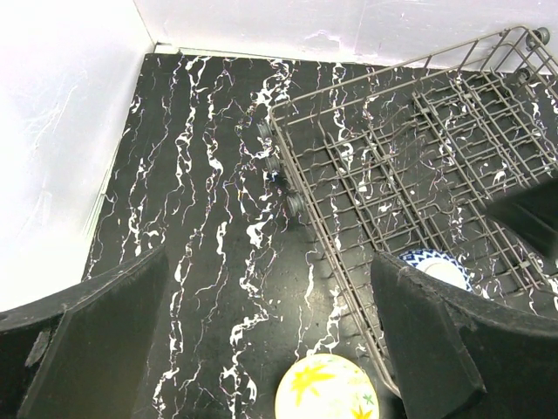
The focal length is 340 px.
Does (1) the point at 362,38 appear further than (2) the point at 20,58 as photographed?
Yes

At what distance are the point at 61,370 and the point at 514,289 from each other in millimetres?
580

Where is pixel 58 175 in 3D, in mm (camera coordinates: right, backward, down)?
(-317, -502, -53)

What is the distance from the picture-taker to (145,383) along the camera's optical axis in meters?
0.47

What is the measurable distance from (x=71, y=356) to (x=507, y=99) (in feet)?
2.41

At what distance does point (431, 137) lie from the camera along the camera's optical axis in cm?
58.1

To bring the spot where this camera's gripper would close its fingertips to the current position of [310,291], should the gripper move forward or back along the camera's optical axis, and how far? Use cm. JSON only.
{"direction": "forward", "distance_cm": 35.1}

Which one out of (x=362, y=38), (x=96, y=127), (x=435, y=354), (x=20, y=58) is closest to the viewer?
(x=435, y=354)

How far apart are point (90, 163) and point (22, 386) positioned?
1.882 feet

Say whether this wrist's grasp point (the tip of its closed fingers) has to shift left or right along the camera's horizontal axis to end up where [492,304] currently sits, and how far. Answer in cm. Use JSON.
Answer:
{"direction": "right", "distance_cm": 5.9}

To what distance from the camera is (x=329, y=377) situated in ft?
1.47

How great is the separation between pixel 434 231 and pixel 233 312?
329mm

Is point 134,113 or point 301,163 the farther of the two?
point 134,113

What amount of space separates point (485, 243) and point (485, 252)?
0.01 metres

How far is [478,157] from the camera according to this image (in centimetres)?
56.3

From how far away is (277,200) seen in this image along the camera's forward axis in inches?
21.70

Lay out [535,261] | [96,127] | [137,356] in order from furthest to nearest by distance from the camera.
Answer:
1. [96,127]
2. [535,261]
3. [137,356]

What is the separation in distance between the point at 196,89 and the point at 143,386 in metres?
0.50

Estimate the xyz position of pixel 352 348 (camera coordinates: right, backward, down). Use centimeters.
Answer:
(11.1, -47.2, 18.9)

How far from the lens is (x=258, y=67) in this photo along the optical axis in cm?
64.5

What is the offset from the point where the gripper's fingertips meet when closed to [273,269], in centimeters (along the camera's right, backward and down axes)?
(0.3, -36.4, 6.7)

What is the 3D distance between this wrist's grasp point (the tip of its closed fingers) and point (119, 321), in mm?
66

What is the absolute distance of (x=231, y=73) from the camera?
643mm

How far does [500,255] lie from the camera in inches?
19.94

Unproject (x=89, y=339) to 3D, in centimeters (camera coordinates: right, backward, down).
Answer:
(-4.7, -8.6, 3.2)

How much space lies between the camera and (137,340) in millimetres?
116

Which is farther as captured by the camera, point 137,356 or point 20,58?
point 20,58
